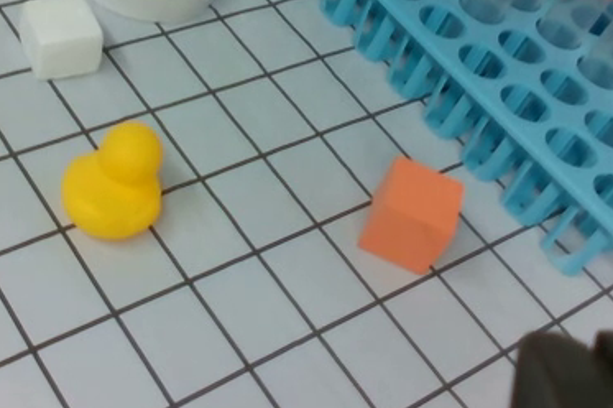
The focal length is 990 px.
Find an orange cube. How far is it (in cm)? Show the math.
Position in the image: (410, 213)
Endpoints: (391, 261), (436, 172)
Size in pixels = √((436 − 391)² + (261 − 172)²) = 100 px
True size ≈ 4.9 cm
Depth = focal length × true size / size in pixels = 990 × 4.9 / 100 = 48.5 cm
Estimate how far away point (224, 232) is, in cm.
47.7
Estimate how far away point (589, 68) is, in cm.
54.6
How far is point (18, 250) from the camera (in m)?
0.444
